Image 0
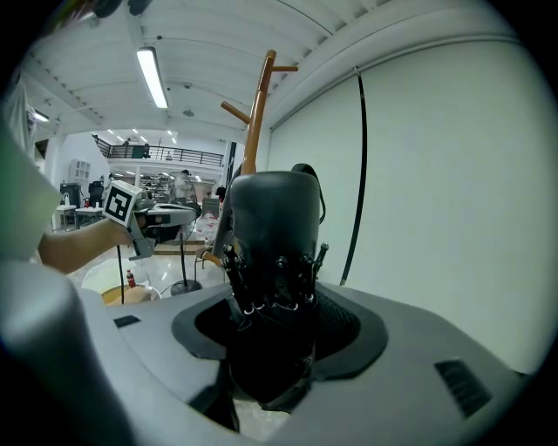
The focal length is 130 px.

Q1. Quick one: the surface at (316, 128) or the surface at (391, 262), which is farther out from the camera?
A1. surface at (316, 128)

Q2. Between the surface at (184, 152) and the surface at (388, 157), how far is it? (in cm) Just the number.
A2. 959

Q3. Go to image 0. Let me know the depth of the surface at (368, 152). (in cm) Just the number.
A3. 78

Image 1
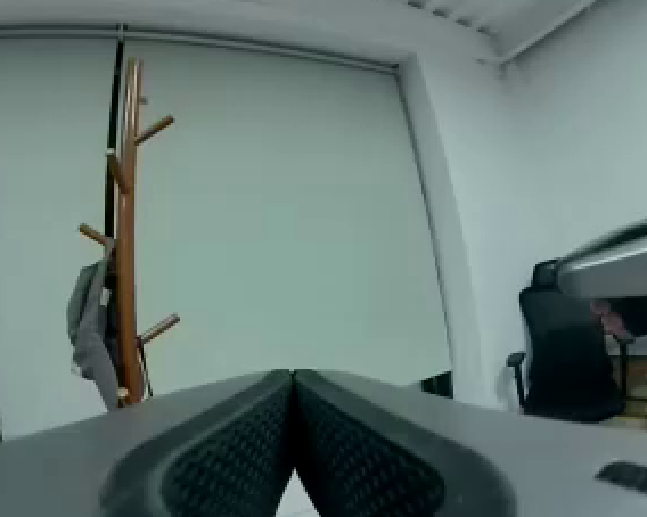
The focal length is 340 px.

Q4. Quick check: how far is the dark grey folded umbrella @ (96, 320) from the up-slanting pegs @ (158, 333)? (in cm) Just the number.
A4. 11

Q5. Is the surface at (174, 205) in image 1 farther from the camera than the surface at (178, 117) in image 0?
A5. no

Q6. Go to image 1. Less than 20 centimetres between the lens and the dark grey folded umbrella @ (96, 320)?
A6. no

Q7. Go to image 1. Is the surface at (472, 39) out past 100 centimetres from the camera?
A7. yes

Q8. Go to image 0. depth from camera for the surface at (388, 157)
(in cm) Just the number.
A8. 66

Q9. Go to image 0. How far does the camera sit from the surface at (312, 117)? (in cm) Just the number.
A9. 125

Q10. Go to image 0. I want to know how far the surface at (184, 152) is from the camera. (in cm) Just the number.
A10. 653

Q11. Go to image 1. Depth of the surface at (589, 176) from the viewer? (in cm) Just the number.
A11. 193

